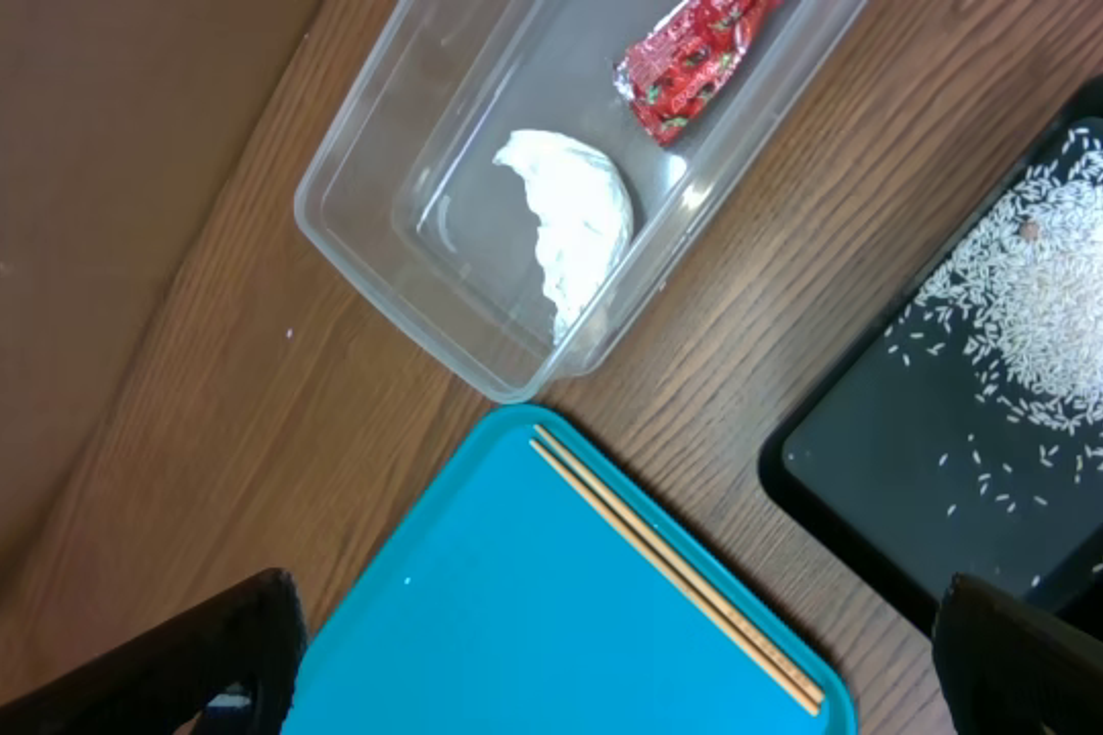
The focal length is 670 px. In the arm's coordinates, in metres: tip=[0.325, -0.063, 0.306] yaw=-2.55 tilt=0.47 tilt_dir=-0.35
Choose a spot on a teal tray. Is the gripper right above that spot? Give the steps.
Teal tray: pixel (509, 629)
Spot straight below the gripper: (770, 395)
Offset right in the picture ≈ -0.173 m
Offset up in the picture ≈ -0.168 m
Picture right, in the arm's axes = (cos(yaw), sin(yaw)) = (cos(-2.55), sin(-2.55)) = (-0.830, -0.558)
Picture up, in the arm's axes = (-sin(yaw), cos(yaw)) = (0.558, -0.830)
Move = offset right × picture right + offset up × picture up = -0.173 × (-0.830, -0.558) + (-0.168) × (0.558, -0.830) = (0.050, 0.236) m
New position = tip + move = (0.325, -0.063) + (0.050, 0.236) = (0.375, 0.173) m
Length of the move = √(0.050² + 0.236²) = 0.241 m
Lined up (within 0.02 m)? 0.241 ≥ 0.02, so no
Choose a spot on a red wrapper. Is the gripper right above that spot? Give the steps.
Red wrapper: pixel (677, 68)
Spot straight below the gripper: (770, 395)
Offset right in the picture ≈ -0.053 m
Offset up in the picture ≈ 0.190 m
Picture right, in the arm's axes = (cos(yaw), sin(yaw)) = (cos(-2.55), sin(-2.55)) = (-0.830, -0.558)
Picture up, in the arm's axes = (-sin(yaw), cos(yaw)) = (0.558, -0.830)
Move = offset right × picture right + offset up × picture up = -0.053 × (-0.830, -0.558) + 0.190 × (0.558, -0.830) = (0.150, -0.128) m
New position = tip + move = (0.325, -0.063) + (0.150, -0.128) = (0.475, -0.191) m
Length of the move = √(0.150² + (-0.128)²) = 0.197 m
Lined up (within 0.02 m)? 0.197 ≥ 0.02, so no
